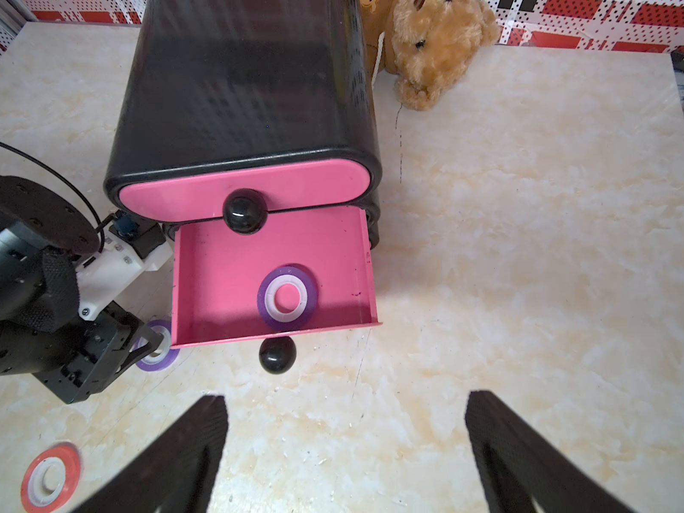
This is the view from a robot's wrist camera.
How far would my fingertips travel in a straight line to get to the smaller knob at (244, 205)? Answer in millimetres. 142 mm
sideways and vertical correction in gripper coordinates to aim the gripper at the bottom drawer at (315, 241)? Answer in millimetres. 27 mm left, 26 mm down
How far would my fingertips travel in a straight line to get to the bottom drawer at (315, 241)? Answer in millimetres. 193 mm
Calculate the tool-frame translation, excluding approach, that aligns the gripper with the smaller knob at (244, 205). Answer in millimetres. 67 mm left, 28 mm up
